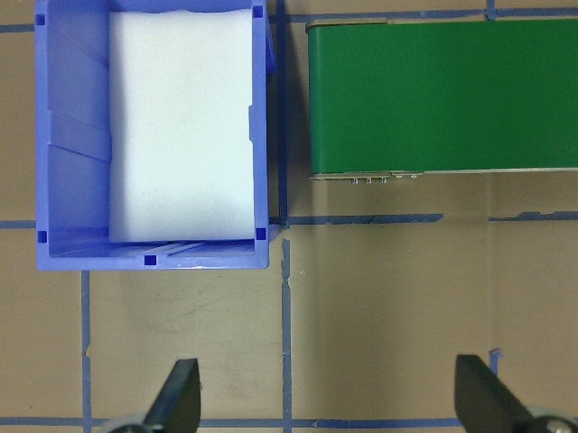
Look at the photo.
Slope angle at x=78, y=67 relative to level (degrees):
87
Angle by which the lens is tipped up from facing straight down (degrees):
3
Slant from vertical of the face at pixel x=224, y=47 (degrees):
89
